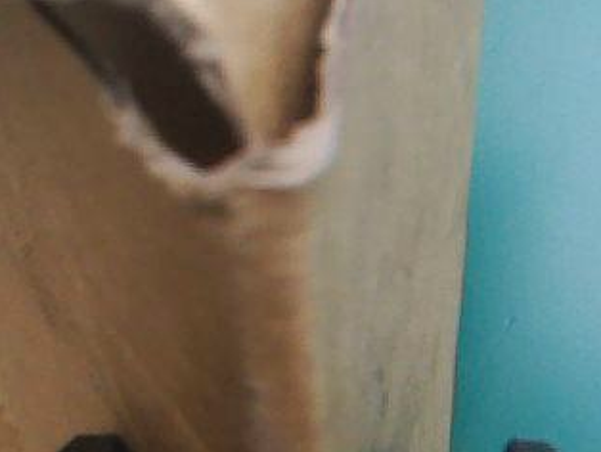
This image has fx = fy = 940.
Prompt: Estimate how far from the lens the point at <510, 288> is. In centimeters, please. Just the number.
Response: 23.8

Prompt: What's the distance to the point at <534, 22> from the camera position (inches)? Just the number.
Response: 9.7

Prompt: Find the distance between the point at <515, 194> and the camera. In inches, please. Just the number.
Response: 9.5

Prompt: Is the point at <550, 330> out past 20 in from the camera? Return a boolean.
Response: False

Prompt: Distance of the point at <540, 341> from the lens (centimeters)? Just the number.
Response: 23.5

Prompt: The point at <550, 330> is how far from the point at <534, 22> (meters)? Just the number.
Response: 0.080

